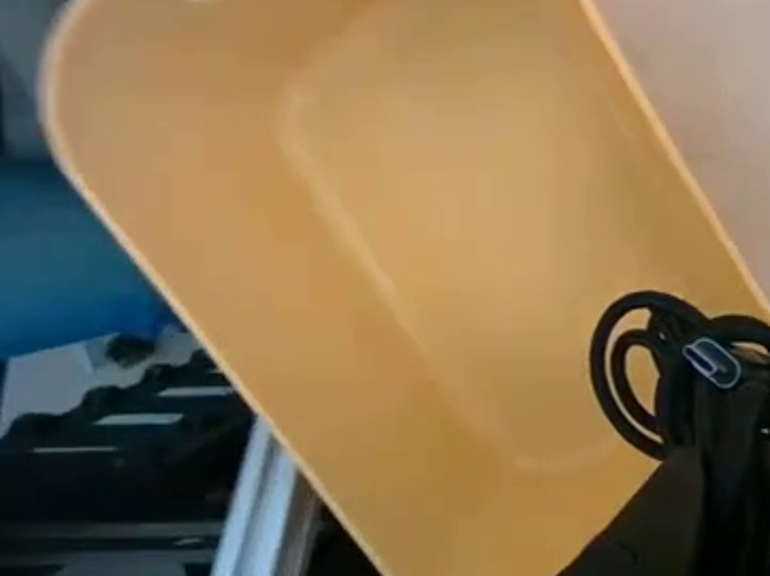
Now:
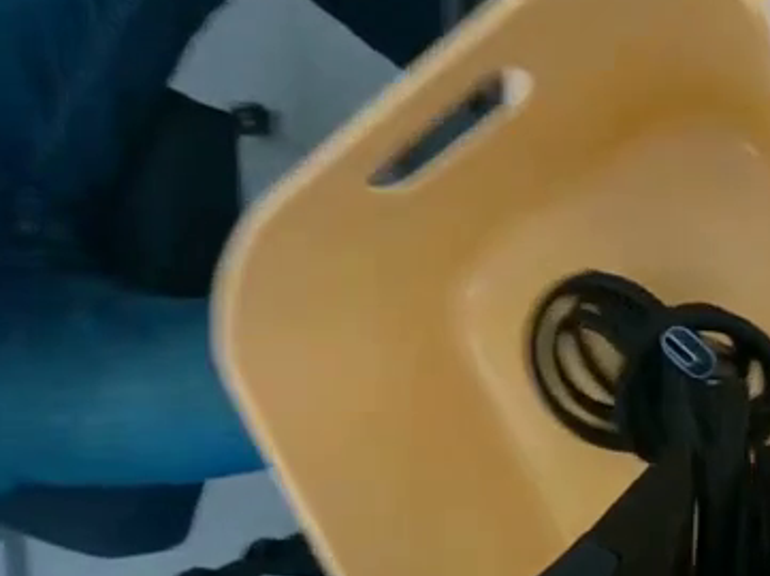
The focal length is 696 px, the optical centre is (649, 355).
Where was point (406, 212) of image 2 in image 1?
[217, 19]
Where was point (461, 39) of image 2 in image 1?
out of view
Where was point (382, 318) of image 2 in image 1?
[206, 125]
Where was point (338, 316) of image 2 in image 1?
[162, 118]
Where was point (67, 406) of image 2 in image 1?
out of view
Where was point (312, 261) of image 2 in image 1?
[129, 61]
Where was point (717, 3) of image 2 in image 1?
out of view
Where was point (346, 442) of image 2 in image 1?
[187, 229]
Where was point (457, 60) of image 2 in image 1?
out of view
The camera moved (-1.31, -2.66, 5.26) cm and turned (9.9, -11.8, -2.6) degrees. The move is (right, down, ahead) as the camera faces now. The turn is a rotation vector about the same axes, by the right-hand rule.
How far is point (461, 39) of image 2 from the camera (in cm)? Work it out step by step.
In image 1: out of view, so can't triangulate
Estimated depth: about 13.9 cm
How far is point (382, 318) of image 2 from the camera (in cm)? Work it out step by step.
In image 1: (206, 125)
Lens distortion: small
Without the rotation = (206, 125) rotated by (-9.9, 11.8, 2.6) degrees = (406, 254)
Shift in y = 254 - 318 = -64 px
Pixels from centre = 254 - 355 = -101 px
Depth = (focal length * move down - pixels from centre * move ahead) / shift = (696 * (-2.66) - (-101) * 5.26) / (-64) = (-1851.36 - (-531.26)) / (-64) = -1320.1 / (-64) = 20.6 cm
